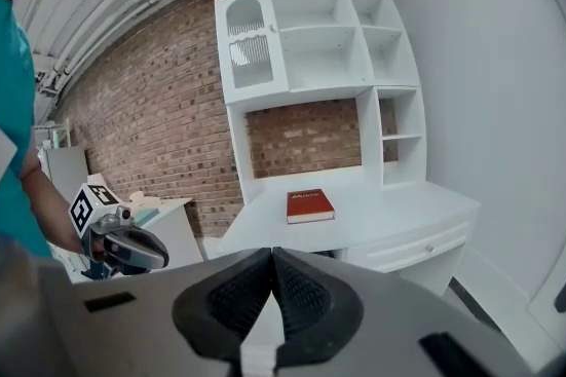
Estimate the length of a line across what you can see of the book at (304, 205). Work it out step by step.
Real span ~ 17.8 cm
Opposite edges: (286, 208), (331, 203)
Span in pixels = sqrt((331 - 286)**2 + (208 - 203)**2) = 45 px
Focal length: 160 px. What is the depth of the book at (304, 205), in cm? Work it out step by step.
Distance = focal length * real span / span in pixels = 160 * 17.8 / 45 = 63.3 cm
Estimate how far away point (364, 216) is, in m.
0.506
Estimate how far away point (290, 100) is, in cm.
79.3
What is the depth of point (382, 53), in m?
0.714
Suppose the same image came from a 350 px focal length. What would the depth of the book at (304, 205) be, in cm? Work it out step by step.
Distance = focal length * real span / span in pixels = 350 * 17.8 / 45 = 138.4 cm
